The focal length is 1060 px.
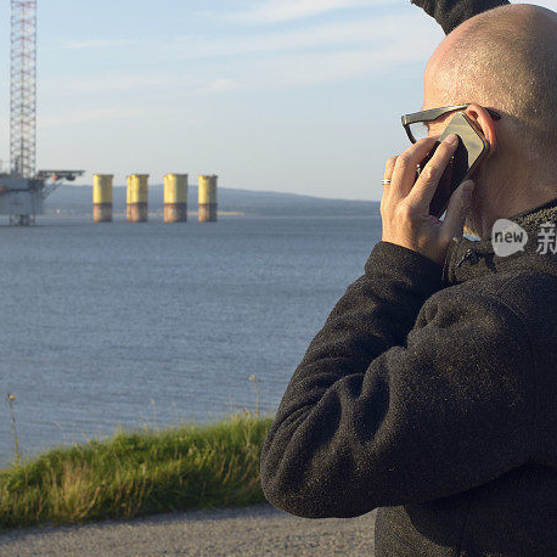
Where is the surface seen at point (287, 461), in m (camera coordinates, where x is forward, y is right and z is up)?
(1.43, 0.01, -0.24)

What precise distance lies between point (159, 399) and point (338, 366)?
2270 cm

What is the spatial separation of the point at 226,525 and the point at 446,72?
5.25 meters

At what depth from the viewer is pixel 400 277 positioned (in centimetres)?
149

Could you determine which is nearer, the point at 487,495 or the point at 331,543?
the point at 487,495

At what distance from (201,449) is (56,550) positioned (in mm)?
1797

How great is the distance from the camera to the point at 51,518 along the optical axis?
6601 mm

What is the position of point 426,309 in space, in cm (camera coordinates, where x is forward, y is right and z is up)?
(144, 20, -4)

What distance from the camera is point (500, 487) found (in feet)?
4.69

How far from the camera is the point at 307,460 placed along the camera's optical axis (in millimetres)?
1409

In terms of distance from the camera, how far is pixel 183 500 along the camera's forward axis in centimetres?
693

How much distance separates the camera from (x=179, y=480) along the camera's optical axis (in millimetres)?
7055

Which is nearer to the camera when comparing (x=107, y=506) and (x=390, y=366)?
(x=390, y=366)

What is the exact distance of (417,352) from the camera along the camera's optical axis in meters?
1.36

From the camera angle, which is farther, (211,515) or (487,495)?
(211,515)

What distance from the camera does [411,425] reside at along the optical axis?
4.37 feet

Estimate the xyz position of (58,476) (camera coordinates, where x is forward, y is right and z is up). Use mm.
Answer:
(7209, -1480, -1331)

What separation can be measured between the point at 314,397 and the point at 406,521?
239 millimetres

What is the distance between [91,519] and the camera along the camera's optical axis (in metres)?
6.65

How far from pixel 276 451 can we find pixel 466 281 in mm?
350

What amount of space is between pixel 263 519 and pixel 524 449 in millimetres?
5390
